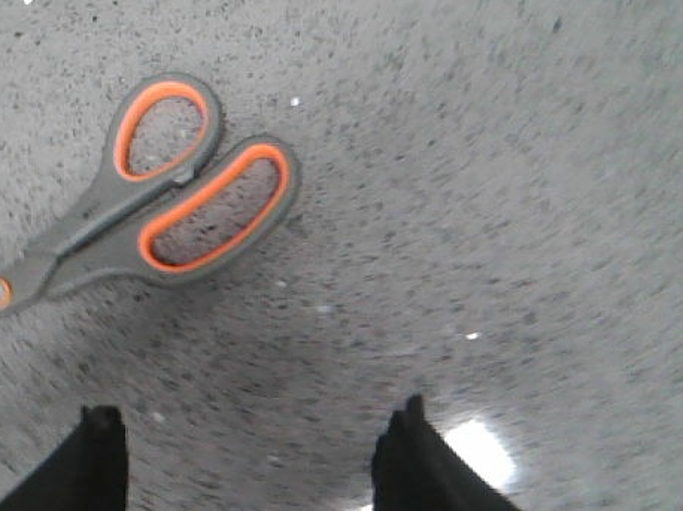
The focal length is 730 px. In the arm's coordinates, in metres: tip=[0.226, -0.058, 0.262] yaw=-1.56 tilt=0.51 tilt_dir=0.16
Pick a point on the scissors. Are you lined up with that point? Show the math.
Scissors: pixel (103, 240)
Where the gripper would land: (277, 406)
Gap right in the picture ≈ -0.065 m
Gap up in the picture ≈ 0.058 m
Picture right, in the arm's axes = (cos(yaw), sin(yaw)) = (cos(-1.56), sin(-1.56)) = (0.011, -1.000)
Picture up, in the arm's axes = (-sin(yaw), cos(yaw)) = (1.000, 0.011)
Move = gap right · picture right + gap up · picture up = -0.065 · (0.011, -1.000) + 0.058 · (1.000, 0.011) = (0.057, 0.066) m
Target = tip + move = (0.226, -0.058) + (0.057, 0.066) = (0.283, 0.008) m
Length of the move = √(0.057² + 0.066²) = 0.087 m
Lined up (within 0.02 m)? 0.087 ≥ 0.02, so no
